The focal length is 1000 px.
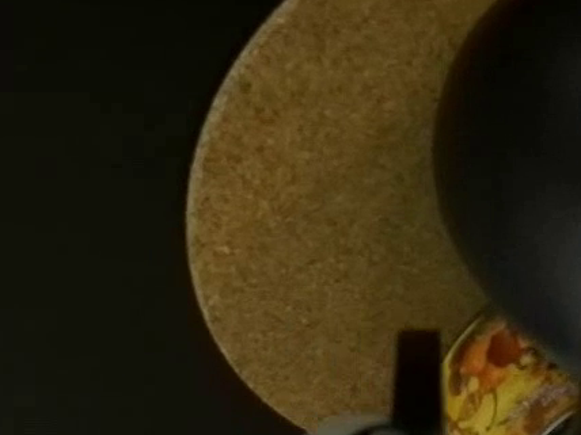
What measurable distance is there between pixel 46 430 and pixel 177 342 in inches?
1.89

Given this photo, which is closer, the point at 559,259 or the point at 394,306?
the point at 559,259

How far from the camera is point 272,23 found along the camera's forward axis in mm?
261

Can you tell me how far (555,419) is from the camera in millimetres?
257

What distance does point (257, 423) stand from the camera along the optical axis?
323 millimetres

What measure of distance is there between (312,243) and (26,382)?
0.309 feet

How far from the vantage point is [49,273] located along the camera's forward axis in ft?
0.947

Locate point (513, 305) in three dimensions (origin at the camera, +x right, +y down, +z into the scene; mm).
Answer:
(50, 20, 218)

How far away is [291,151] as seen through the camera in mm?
276

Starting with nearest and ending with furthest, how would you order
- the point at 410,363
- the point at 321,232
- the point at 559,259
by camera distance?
the point at 410,363
the point at 559,259
the point at 321,232

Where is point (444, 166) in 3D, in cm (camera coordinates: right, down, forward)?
(3.8, -1.3, 24.0)

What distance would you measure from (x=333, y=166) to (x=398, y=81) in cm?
2.9

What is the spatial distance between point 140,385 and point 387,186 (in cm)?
9.8

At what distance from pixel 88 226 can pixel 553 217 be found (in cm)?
13.9

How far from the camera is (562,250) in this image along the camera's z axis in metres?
0.194

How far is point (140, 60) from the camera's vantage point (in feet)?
0.879

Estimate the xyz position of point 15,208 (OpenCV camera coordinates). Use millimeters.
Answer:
(-73, -2, 279)

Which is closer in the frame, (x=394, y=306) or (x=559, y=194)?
(x=559, y=194)

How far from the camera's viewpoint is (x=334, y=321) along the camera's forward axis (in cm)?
30.2

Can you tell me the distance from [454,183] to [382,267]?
0.221ft

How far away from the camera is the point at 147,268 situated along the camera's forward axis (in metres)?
0.294

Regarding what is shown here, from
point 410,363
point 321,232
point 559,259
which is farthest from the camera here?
point 321,232
